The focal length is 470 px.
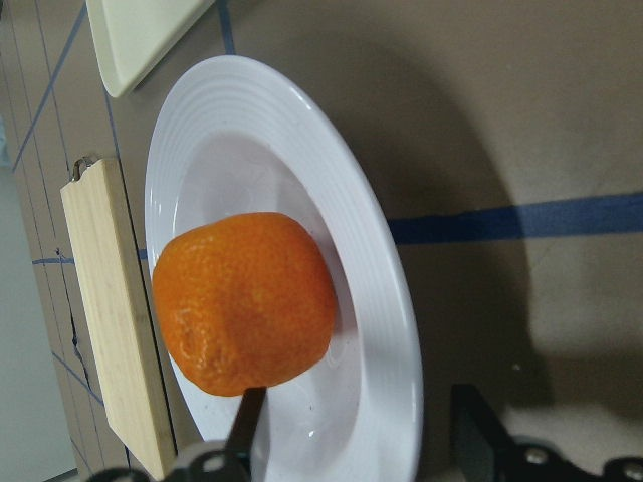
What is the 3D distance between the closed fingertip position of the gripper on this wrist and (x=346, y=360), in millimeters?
43

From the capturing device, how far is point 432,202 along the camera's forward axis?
158 mm

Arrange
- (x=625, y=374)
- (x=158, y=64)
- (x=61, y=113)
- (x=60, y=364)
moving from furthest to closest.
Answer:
(x=60, y=364) > (x=61, y=113) > (x=158, y=64) > (x=625, y=374)

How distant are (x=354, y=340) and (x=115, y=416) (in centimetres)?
51.5

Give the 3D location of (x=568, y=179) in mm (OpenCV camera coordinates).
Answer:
(64, -16, 123)

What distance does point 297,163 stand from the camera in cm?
16.2

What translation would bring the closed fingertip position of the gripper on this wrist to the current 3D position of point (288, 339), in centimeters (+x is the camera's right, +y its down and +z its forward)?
(-2.4, -2.3, 0.5)

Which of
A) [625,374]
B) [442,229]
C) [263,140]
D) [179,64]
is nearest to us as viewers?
[625,374]

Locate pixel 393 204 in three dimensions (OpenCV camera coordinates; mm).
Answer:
(26, -13, 171)

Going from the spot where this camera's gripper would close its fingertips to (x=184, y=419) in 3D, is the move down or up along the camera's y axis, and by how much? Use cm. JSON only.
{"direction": "down", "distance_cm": 10.3}

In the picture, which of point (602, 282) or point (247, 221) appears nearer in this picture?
point (602, 282)

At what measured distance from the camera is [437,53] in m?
0.15

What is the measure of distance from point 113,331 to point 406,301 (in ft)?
1.54

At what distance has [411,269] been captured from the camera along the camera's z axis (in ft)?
0.56

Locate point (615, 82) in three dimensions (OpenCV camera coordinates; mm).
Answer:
(69, -38, 110)

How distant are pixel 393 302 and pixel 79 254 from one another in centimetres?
55.5

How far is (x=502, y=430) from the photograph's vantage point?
0.400 feet

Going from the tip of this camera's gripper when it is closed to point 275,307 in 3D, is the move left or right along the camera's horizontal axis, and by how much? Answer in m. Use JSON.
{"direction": "left", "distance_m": 0.028}

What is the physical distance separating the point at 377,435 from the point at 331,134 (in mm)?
99

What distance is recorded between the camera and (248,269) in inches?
6.41

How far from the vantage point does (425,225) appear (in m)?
0.16

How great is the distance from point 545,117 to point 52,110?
68.2 cm

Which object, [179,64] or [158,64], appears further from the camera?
[158,64]

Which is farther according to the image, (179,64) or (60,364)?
(60,364)

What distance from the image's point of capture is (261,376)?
0.17m

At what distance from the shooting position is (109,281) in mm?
489

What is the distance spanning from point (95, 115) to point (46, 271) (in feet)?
2.11
